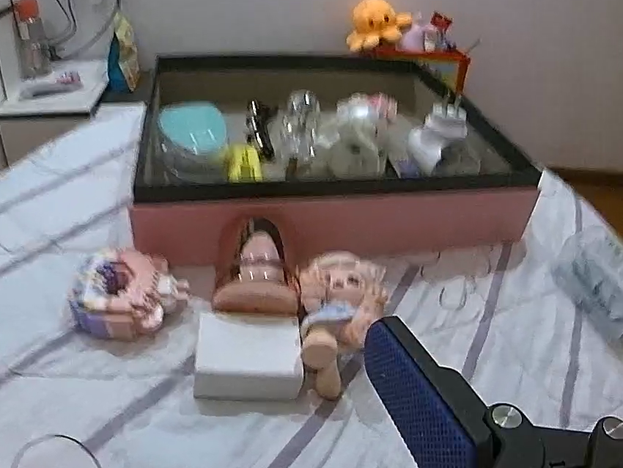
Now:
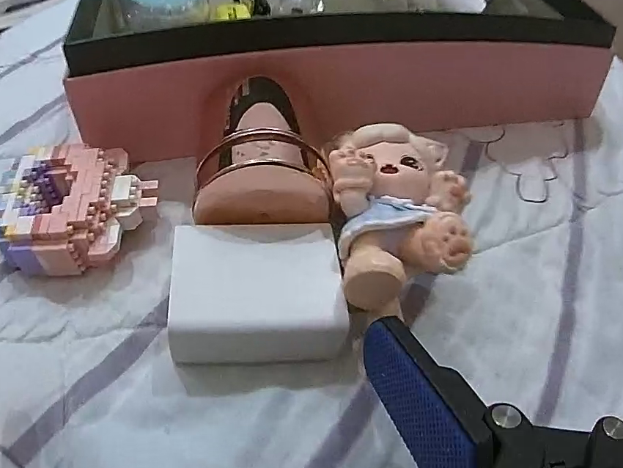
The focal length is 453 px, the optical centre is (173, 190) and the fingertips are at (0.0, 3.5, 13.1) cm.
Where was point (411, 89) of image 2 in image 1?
[370, 226]
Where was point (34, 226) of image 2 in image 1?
[107, 304]
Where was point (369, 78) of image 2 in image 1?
[339, 218]
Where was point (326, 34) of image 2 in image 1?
[309, 190]
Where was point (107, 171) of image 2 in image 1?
[155, 272]
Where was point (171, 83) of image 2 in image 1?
[200, 216]
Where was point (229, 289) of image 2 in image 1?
[233, 350]
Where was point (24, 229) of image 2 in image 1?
[100, 306]
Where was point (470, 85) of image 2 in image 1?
[413, 224]
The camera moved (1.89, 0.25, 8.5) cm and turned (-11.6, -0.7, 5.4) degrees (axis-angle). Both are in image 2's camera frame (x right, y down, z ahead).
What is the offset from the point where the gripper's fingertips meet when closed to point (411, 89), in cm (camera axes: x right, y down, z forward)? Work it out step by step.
Same point in image 1: (370, 226)
Lens distortion: too large to triangulate
Depth by eye ≈ 17.1 cm
Right of the camera ≈ 10.2 cm
Down from the camera ≈ -4.3 cm
Offset = (right, down, depth) − fingertips = (10.2, -4.3, 17.1) − (0.0, 3.5, 13.1) = (10.2, -7.8, 4.0) cm
Between the fingers? no
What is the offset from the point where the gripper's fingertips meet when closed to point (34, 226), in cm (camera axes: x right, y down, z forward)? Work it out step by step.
Same point in image 1: (107, 304)
Lens distortion: small
With the camera's turn undone = (107, 304) rotated by (11.6, 0.7, -5.4) degrees = (121, 215)
Parallax in x = 121 − 34 = 87 px
Pixels from centre = 121 − 173 = -52 px
Depth = (focal length × move right − pixels from centre × move ahead) ÷ parallax = (453 × 1.89 − (-52) × 8.5) ÷ 87 = (856.17 − (-442)) ÷ 87 = 1298.17 ÷ 87 = 14.9 cm
Right of the camera = (x − centre x) × depth ÷ focal length = (34 − 173) × 14.9 ÷ 453 = -4.6 cm
Down from the camera = (y − centre y) × depth ÷ focal length = (226 − 190) × 14.9 ÷ 453 = 1.2 cm
Offset = (right, down, depth) − fingertips = (-4.6, 1.2, 14.9) − (0.0, 3.5, 13.1) = (-4.6, -2.3, 1.8) cm
Between the fingers? no
